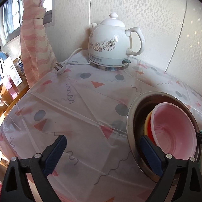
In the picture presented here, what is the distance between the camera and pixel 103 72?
29.3 cm

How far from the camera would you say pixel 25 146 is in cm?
12.7

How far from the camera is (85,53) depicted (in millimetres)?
390

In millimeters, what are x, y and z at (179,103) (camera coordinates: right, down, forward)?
(172, 2, 158)

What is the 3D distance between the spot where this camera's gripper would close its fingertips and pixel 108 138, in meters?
0.038

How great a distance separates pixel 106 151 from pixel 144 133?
0.069 m

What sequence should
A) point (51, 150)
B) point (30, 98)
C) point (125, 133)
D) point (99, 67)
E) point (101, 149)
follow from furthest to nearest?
point (99, 67) → point (30, 98) → point (125, 133) → point (101, 149) → point (51, 150)

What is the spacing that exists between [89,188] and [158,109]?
17.1 cm

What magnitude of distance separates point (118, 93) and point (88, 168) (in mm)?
178

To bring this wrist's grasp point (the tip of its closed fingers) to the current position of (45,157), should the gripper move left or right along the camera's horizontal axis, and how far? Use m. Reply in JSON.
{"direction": "left", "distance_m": 0.051}

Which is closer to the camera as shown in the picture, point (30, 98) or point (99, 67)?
point (30, 98)

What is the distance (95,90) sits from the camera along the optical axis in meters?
0.234

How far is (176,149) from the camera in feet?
0.411

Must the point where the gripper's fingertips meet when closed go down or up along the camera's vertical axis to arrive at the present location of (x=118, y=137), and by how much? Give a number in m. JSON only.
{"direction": "down", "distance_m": 0.020}

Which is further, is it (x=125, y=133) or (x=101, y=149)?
(x=125, y=133)

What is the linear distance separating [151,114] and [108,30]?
0.249 meters

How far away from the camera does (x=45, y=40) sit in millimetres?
314

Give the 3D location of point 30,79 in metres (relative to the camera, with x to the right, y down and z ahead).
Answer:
(-0.390, -0.128, 0.414)

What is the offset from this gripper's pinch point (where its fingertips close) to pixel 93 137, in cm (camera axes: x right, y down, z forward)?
(-1.5, 1.8, 3.0)

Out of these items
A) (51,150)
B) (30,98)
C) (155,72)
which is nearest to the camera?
(51,150)

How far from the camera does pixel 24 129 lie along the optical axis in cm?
15.2

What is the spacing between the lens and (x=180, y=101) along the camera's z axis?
161 millimetres

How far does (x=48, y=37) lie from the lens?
17.12 inches

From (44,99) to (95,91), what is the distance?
13.2 centimetres

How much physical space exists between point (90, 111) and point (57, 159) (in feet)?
0.410

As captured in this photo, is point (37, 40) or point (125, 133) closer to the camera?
point (125, 133)

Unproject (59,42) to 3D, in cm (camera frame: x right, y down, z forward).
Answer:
(-24.8, -35.5, 45.1)
